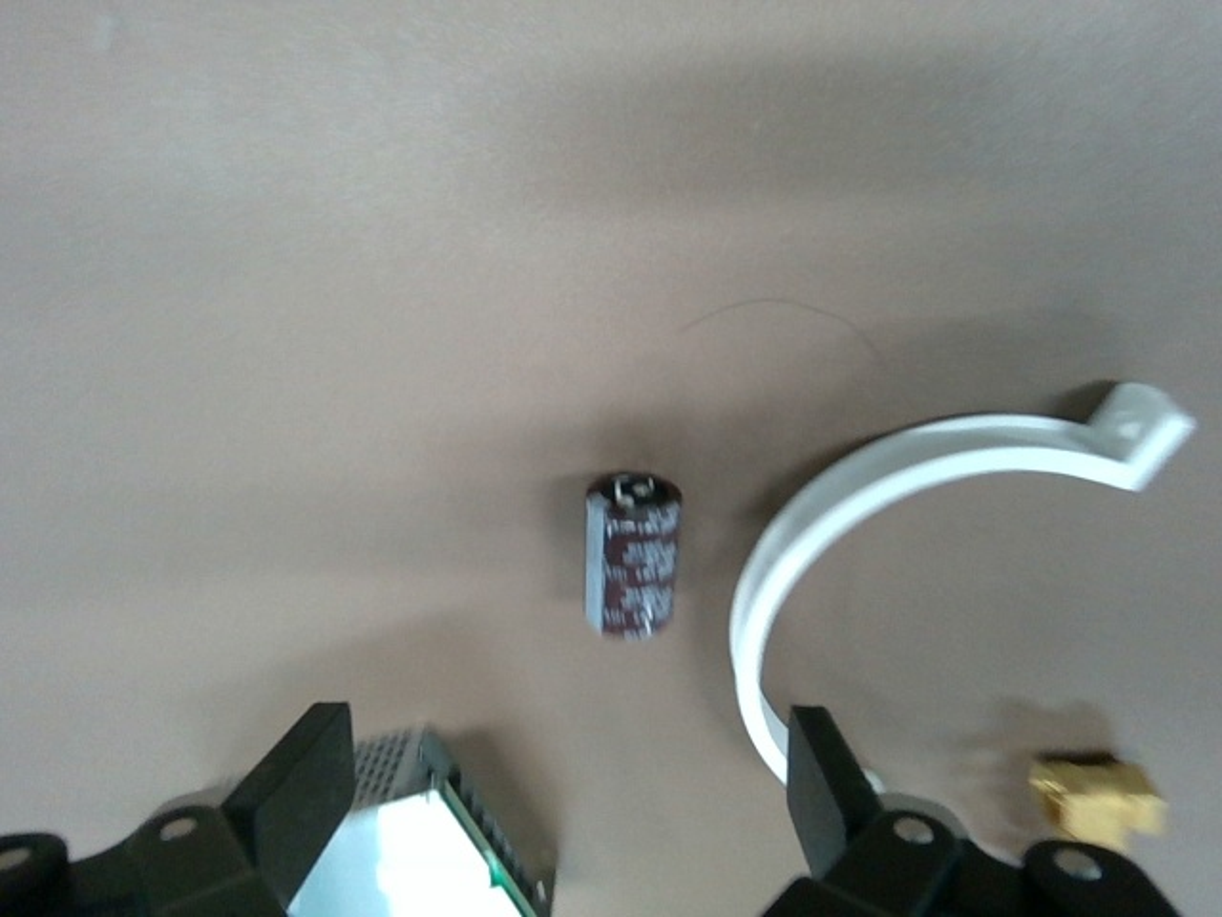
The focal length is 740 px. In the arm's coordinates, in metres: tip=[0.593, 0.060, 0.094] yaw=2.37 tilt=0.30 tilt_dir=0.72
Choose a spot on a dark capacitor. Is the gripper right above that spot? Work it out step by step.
Dark capacitor: pixel (631, 505)
Where the gripper would land: (589, 574)
Error right in the picture ≈ 0.013 m
Error up in the picture ≈ 0.024 m
Picture right, in the arm's axes = (cos(yaw), sin(yaw)) = (cos(2.37), sin(2.37)) = (-0.717, 0.697)
Picture up, in the arm's axes = (-sin(yaw), cos(yaw)) = (-0.697, -0.717)
Move = error right · picture right + error up · picture up = 0.013 · (-0.717, 0.697) + 0.024 · (-0.697, -0.717) = (-0.026, -0.008) m
Target = tip + move = (0.593, 0.060) + (-0.026, -0.008) = (0.567, 0.052) m
Distance to move = √((-0.026)² + (-0.008)²) = 0.027 m
Lined up (within 0.02 m)? 0.027 ≥ 0.02, so no
